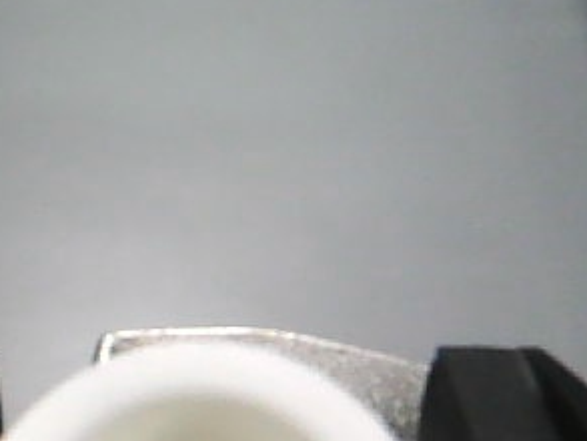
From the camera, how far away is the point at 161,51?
5.591 feet

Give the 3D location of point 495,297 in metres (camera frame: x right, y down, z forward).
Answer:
(0.295, 0.112, 1.480)

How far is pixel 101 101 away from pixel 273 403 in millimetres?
1552

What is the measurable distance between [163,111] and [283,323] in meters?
0.444

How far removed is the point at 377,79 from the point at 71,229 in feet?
2.029

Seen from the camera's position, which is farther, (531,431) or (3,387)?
(3,387)

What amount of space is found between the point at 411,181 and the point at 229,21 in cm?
47.0

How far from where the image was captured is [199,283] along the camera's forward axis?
1.419 metres

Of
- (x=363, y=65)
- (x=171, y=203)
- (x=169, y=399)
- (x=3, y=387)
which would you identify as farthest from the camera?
(x=363, y=65)

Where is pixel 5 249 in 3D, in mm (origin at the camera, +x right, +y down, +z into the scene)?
(-422, 44, 1407)

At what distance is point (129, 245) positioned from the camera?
1.441m

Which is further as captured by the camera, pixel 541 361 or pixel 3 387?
pixel 3 387

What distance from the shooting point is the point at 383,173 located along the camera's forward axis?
62.83 inches

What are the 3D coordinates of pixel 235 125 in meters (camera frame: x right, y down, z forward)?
(-0.097, -0.159, 1.619)

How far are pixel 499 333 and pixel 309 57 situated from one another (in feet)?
1.990

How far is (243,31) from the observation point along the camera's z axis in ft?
5.786

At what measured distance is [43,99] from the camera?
1596 mm

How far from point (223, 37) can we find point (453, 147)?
1.490ft

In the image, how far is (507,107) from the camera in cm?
173.2

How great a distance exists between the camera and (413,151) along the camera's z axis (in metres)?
1.635

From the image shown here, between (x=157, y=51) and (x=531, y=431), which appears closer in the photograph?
(x=531, y=431)

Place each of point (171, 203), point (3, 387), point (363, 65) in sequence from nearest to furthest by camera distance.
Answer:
point (3, 387), point (171, 203), point (363, 65)

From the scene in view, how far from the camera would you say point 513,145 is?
1.677m
